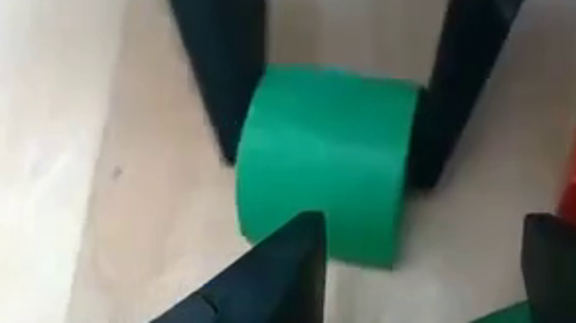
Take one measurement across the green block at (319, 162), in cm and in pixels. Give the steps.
Physical span ≈ 3.1 cm
Endpoints: (239, 152), (404, 174)
Span in pixels = √((404 - 239)² + (174 - 152)²) = 166 px
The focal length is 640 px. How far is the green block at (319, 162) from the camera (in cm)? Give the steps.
Depth = focal length · physical span / span in pixels = 640 · 3.1 / 166 = 12.0 cm
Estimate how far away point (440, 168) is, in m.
0.124
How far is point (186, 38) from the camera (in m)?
0.118
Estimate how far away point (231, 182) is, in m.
0.133
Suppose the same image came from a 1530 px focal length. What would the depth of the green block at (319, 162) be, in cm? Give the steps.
Depth = focal length · physical span / span in pixels = 1530 · 3.1 / 166 = 28.6 cm
